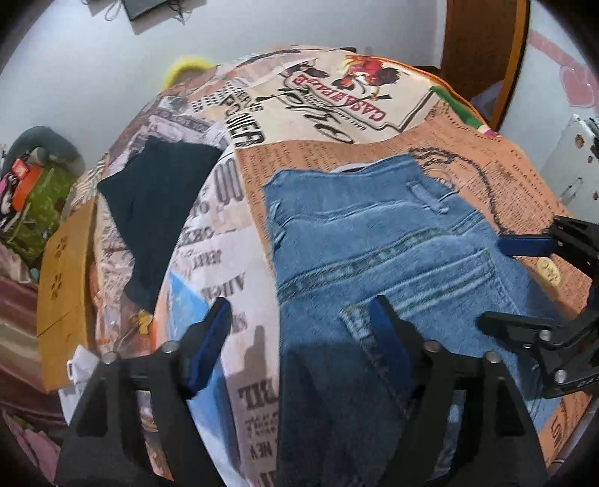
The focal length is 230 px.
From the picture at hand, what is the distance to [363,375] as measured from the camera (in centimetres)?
9.7

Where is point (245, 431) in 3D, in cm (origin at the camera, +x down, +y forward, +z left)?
(12.5, 11.1, 3.6)

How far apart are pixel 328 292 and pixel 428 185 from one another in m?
0.152

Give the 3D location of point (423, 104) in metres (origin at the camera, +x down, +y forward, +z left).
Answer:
(-0.270, 0.345, -0.242)

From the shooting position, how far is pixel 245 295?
0.186 metres

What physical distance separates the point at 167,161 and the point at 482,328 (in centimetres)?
48.5

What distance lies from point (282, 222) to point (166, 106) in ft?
1.865

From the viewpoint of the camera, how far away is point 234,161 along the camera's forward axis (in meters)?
0.260

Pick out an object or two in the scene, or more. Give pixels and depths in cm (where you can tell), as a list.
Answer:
- dark folded cloth [157,195]: 34.1 cm
- wooden board [63,285]
- printed bedspread [322,101]: 40.5 cm
- wooden door [482,56]

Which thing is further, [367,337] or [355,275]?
[355,275]

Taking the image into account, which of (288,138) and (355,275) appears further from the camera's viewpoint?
(288,138)

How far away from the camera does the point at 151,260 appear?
0.938ft

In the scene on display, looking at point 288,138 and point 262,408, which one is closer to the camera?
point 262,408

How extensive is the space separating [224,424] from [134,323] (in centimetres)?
25.1

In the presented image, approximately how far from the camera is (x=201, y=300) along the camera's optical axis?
18.8 cm

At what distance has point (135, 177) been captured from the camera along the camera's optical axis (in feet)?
1.183

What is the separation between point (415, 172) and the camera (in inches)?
8.12

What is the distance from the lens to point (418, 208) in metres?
0.175
